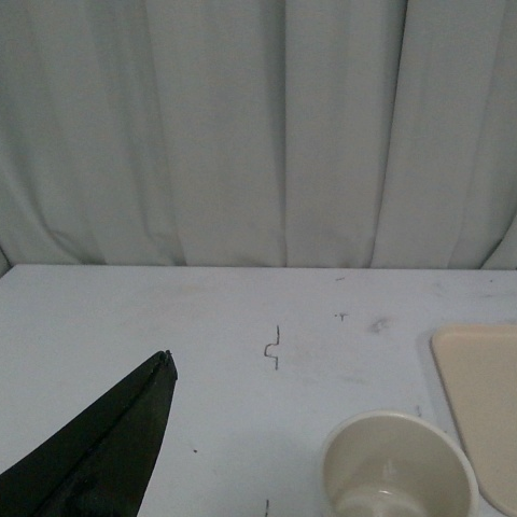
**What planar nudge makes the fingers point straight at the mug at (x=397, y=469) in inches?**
2.4 right, 8.6 down

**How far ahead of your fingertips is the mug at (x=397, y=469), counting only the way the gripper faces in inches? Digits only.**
4.7

